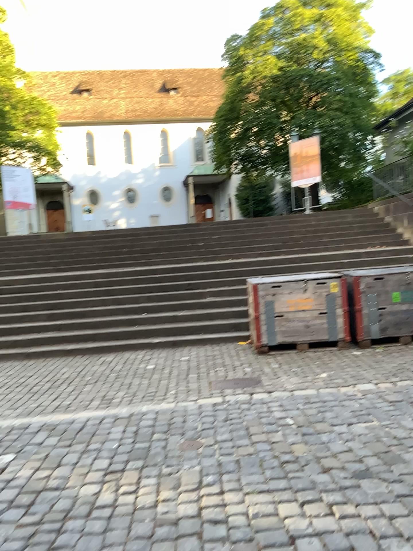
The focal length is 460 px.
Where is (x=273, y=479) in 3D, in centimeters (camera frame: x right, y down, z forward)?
(41, 128, 278)

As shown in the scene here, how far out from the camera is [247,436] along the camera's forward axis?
353 cm

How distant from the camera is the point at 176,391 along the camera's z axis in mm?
4891

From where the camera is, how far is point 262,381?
4.98m

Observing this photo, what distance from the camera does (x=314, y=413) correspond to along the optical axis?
3.88 m

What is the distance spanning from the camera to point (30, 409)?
4.58 meters

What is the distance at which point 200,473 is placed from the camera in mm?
2957

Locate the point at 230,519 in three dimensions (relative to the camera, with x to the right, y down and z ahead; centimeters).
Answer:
(13, 128, 236)

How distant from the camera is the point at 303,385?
468 centimetres

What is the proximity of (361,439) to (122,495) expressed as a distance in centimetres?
170

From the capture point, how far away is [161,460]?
3.21 meters

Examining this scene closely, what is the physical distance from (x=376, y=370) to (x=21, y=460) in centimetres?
353

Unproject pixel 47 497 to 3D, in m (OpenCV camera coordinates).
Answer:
(-0.97, 1.39, 2.80)

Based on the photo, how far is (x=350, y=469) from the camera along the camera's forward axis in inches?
111
